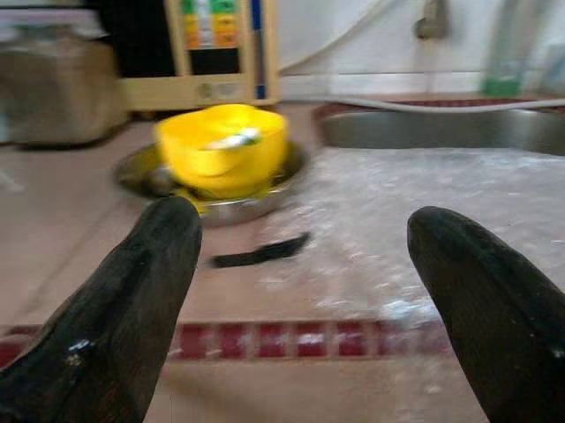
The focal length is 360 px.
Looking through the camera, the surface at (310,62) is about 24.8 inches away.
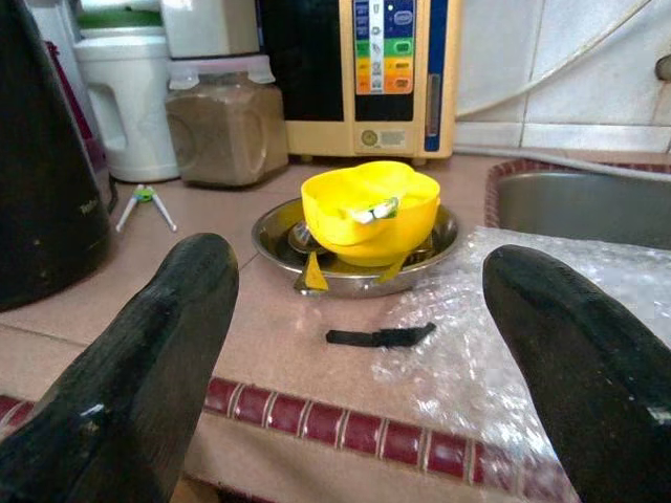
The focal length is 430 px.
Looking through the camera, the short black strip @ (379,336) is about 9.8 inches away.
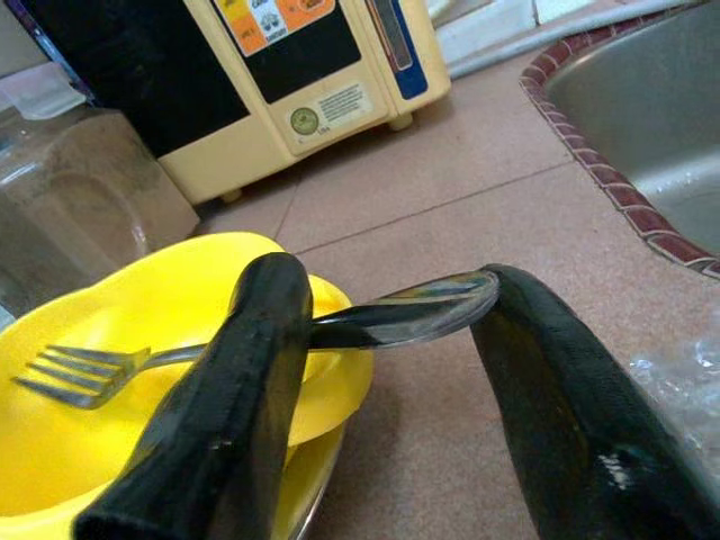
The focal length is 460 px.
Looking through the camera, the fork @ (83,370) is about 7.0 inches away.
